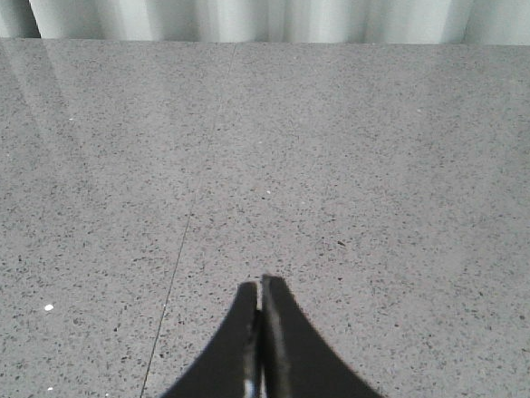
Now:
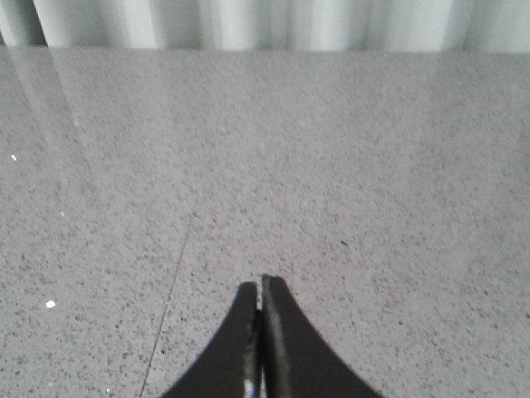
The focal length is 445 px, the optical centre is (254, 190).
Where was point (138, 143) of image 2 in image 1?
[134, 140]
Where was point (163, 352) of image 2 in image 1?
[162, 356]
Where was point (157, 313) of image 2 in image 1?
[155, 316]
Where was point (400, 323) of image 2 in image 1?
[396, 325]
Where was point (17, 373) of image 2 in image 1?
[17, 378]
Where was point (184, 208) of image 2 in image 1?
[181, 208]
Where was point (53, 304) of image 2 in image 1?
[51, 307]
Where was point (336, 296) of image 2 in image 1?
[333, 298]
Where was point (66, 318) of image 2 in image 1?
[65, 322]
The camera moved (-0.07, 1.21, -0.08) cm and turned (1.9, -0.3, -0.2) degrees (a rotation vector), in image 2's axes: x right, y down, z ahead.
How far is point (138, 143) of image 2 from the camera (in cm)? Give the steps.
Same point in image 1: (134, 140)
Lens distortion: small
Corrected for the turn = (134, 140) rotated by (-1.9, 0.3, 0.2) degrees = (137, 155)
Disparity in y = 155 − 143 = 12 px
Pixels from centre = 155 − 190 = -35 px
Depth = (focal length × move down − pixels from centre × move ahead) / disparity = (445 × 1.21 − (-35) × (-0.08)) / 12 = (538.45 − 2.8) / 12 = 535.65 / 12 = 44.6 cm
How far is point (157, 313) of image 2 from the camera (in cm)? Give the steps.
Same point in image 1: (155, 316)
Lens distortion: small
Corrected for the turn = (155, 316) rotated by (-1.9, 0.3, 0.2) degrees = (156, 332)
Disparity in y = 332 − 313 = 19 px
Pixels from centre = 332 − 190 = 142 px
Depth = (focal length × move down − pixels from centre × move ahead) / disparity = (445 × 1.21 − 142 × (-0.08)) / 19 = (538.45 − (-11.36)) / 19 = 549.81 / 19 = 28.9 cm
